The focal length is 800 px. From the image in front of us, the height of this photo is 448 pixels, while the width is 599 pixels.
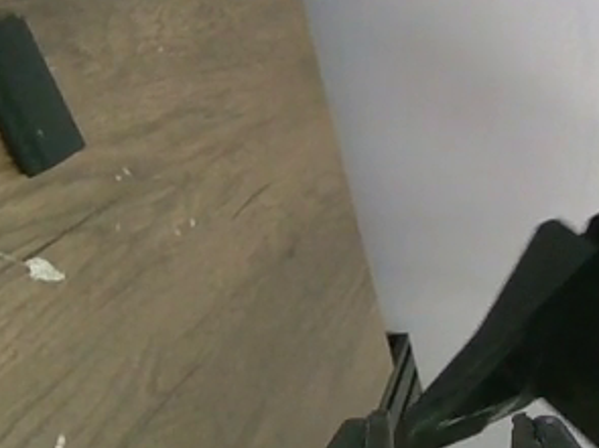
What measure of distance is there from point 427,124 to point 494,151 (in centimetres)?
7.0

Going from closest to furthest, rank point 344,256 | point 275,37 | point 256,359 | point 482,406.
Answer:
point 482,406
point 256,359
point 275,37
point 344,256

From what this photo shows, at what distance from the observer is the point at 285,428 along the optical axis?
1.806ft

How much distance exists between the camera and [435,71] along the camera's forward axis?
73.6cm

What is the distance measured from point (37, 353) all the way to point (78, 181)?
0.082 m

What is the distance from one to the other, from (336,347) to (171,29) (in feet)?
0.977

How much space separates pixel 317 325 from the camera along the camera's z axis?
629mm

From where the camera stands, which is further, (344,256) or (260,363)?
(344,256)

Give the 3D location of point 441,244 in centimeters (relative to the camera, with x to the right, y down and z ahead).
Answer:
(14.4, 2.1, 80.1)

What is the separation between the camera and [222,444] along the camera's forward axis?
47.4cm

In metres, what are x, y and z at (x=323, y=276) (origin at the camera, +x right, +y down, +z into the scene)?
(0.021, 0.042, 0.657)

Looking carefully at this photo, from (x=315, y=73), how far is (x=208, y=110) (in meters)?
0.211

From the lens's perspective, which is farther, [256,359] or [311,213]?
[311,213]

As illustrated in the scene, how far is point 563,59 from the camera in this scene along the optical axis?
0.698 meters

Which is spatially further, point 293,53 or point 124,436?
point 293,53

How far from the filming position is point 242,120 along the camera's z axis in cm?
55.7

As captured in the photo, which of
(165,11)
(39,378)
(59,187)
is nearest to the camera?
(39,378)

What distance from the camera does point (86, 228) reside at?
388mm

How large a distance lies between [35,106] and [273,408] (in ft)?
0.877

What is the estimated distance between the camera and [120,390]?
395 millimetres

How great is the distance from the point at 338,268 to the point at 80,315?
1.115 feet

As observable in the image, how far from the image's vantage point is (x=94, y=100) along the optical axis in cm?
40.6

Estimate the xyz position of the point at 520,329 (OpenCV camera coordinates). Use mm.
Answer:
(58, 28, 205)
